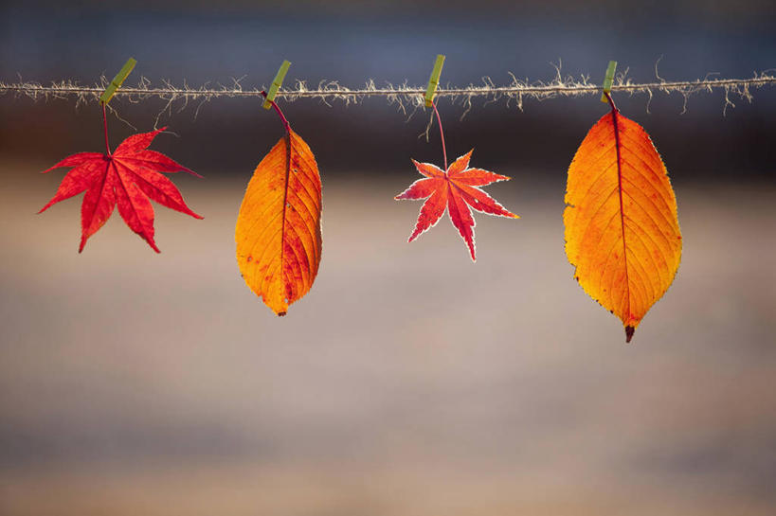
Estimate how far from the lens the green clothespin near (434, 80) is. [centimeters] Roughly is fine. -> about 30 centimeters
What depth does the camera see the autumn leaf near (622, 219) at? [centimeters] Roughly is fine. -> about 28 centimeters
What's the camera's distance to the small red maple leaf near (121, 186)? [centimeters] Roughly is fine. -> about 30 centimeters
Less than 20 centimeters from the camera: is that where the point at (244, 240) is? (yes/no) -> no
Tell me the distance from the viewpoint to the point at (432, 190). [centimeters] Roughly is fine. -> about 32 centimeters
Report the depth value at the point at (669, 256). [centimeters] Roughly is fine. -> about 28 centimeters
Report the depth value at the point at (614, 172). [centimeters] Roughly is fine. -> about 28 centimeters
How far is the autumn leaf near (622, 219) away from the small red maple leaf near (121, 186)? [centimeters] Roughly is fine. -> about 23 centimeters
